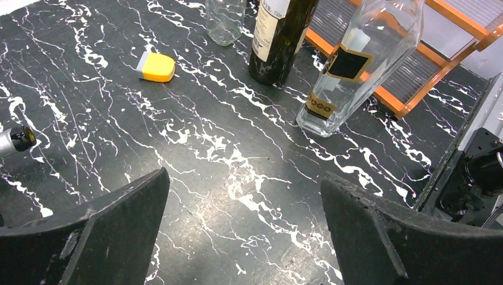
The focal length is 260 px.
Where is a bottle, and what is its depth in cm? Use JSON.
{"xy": [381, 38], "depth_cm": 25.3}
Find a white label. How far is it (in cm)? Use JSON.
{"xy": [266, 24], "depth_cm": 34.3}
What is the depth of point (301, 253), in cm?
33.2
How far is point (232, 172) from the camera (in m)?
0.367
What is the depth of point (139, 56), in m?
0.434
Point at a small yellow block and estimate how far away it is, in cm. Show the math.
Position in the image: (156, 65)
Edges: (138, 63), (174, 71)
Span in pixels = sqrt((174 - 138)^2 + (71 - 63)^2) = 37 px
True span ≈ 5.6 cm
Distance from the camera = focal length * true span / span in pixels = 260 * 5.6 / 37 = 39.4 cm
